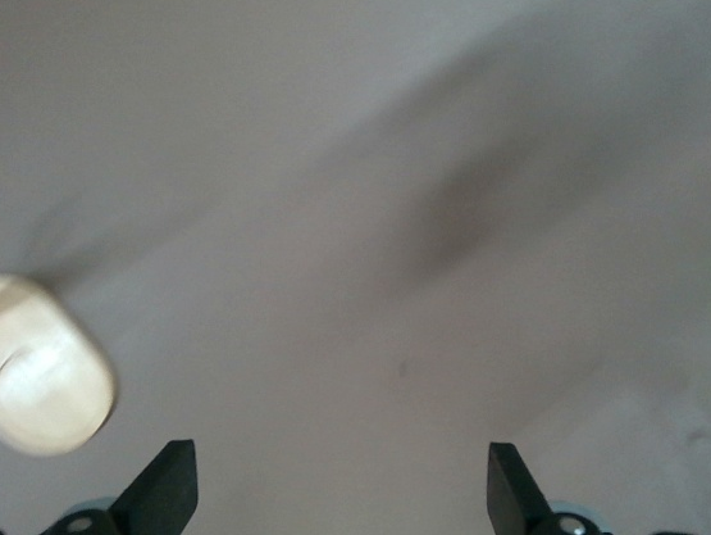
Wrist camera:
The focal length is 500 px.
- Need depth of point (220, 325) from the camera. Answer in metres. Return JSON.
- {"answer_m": 0.612}
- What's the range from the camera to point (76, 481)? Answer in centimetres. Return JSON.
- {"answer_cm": 60.0}
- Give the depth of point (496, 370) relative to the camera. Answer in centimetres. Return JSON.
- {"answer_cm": 65.7}
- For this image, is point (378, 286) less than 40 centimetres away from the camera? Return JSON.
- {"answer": false}
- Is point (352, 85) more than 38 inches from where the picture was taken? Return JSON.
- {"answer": false}
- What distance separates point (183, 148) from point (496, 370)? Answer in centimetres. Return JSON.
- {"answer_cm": 48.5}
